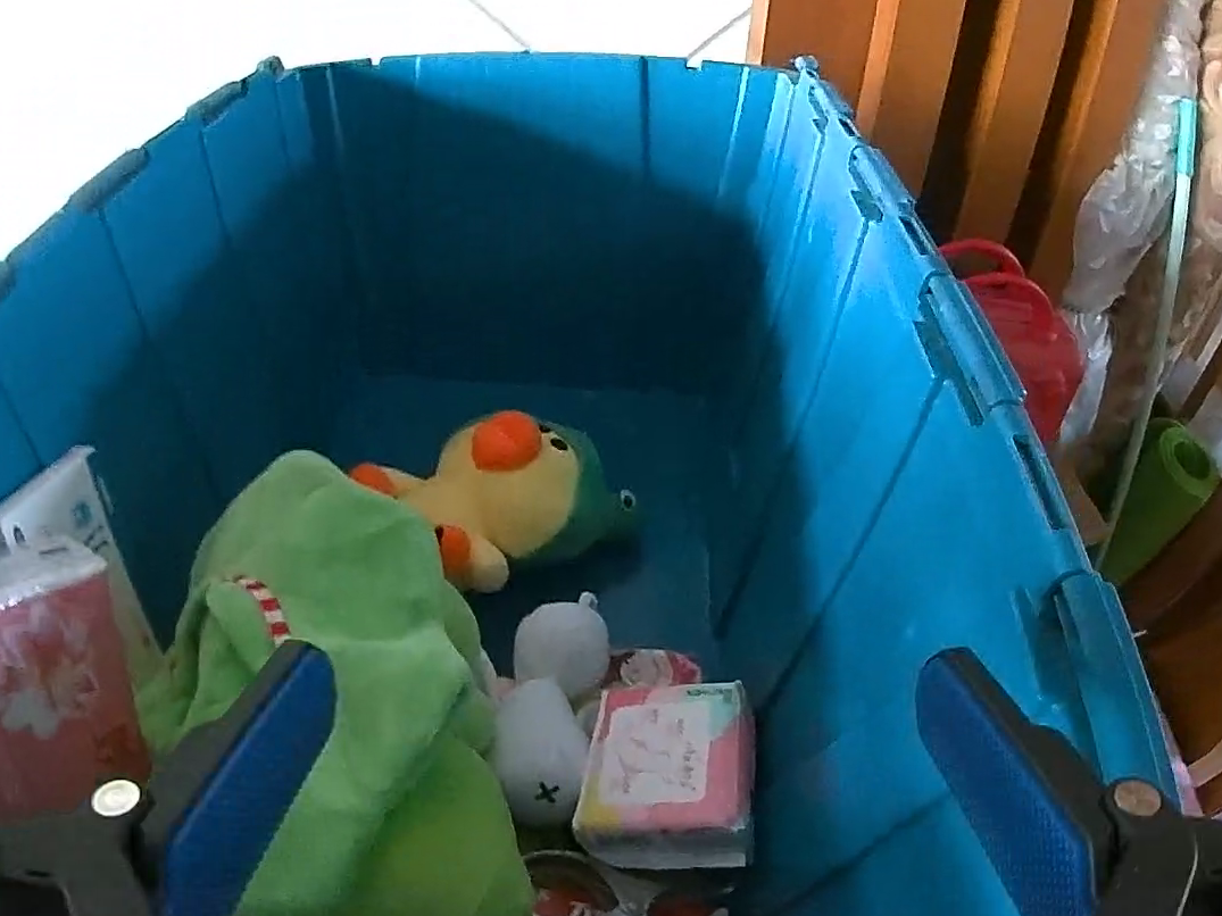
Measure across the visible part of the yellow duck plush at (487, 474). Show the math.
Actual size ≈ 9.7 cm
Opposite edges: (468, 424), (523, 565)
Size in the image = √((523 - 468)² + (565 - 424)²) = 151 px
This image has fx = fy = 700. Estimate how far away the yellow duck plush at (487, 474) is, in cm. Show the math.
Distance = focal length × actual size / size in the image = 700 × 9.7 / 151 = 45.0 cm
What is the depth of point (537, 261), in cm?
53.3
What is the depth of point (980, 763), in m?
0.08
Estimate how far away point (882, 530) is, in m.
0.22
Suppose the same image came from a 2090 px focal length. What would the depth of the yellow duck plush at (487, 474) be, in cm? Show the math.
Distance = focal length × actual size / size in the image = 2090 × 9.7 / 151 = 134.3 cm
